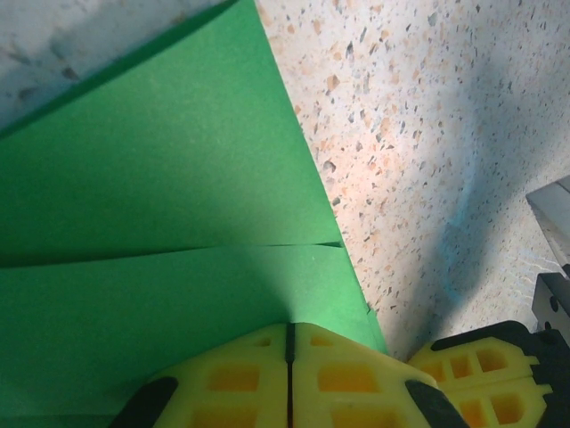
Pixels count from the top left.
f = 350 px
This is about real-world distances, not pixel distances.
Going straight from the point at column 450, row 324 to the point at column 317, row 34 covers 0.171 m.
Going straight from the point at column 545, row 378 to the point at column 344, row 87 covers 0.124 m.
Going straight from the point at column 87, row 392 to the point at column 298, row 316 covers 0.051 m.
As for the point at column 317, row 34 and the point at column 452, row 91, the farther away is the point at column 452, row 91.
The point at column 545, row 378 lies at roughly 0.121 m from the camera.
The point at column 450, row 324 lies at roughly 0.186 m from the camera.
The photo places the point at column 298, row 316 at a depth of 0.094 m.
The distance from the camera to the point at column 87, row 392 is 0.061 m.
